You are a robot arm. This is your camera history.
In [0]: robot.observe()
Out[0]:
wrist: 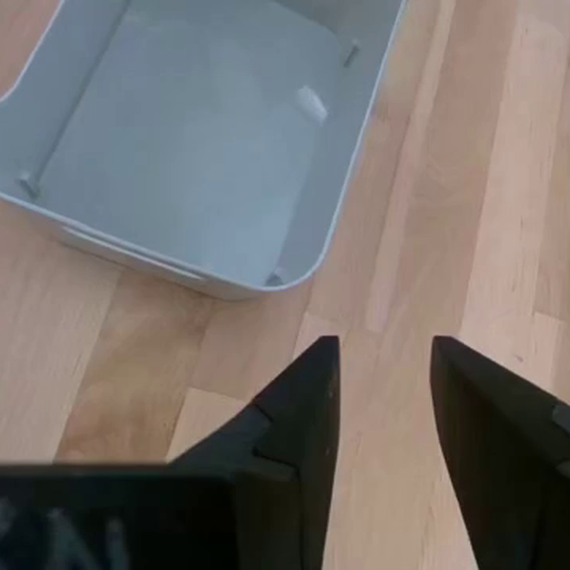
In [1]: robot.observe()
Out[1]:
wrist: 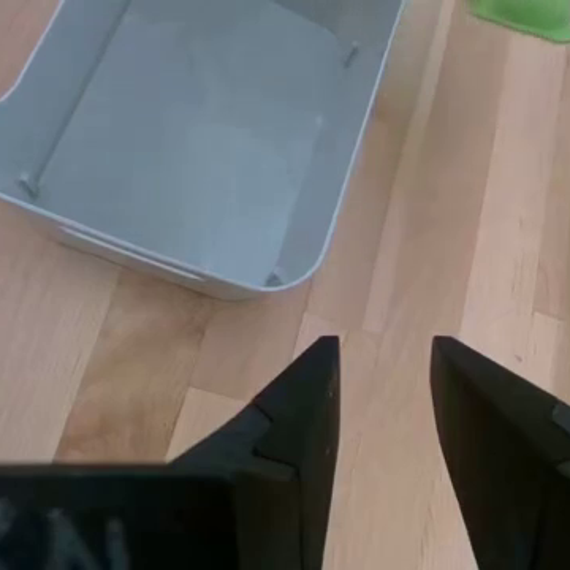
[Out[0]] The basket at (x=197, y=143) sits 21.0 cm from the gripper's fingertips.
